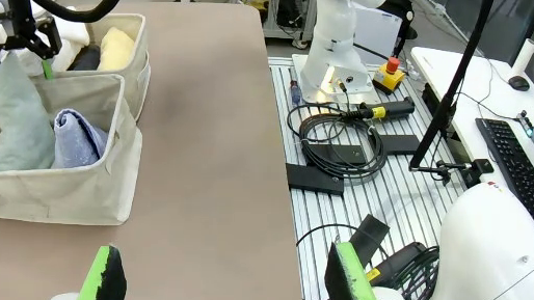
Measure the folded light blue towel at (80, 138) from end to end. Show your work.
True size ≈ 7.0 cm
Edges: (80, 166), (81, 114)
Size in the image = sqrt((81 - 80)^2 + (166 - 114)^2) = 52 px
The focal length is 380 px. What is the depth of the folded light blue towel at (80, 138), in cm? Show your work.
Distance from the camera = focal length * true size / size in the image = 380 * 7.0 / 52 = 51.2 cm
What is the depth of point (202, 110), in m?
0.767
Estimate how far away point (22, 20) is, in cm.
48.0
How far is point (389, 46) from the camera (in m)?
2.233
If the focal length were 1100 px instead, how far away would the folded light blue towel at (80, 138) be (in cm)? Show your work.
Distance from the camera = focal length * true size / size in the image = 1100 * 7.0 / 52 = 148.1 cm
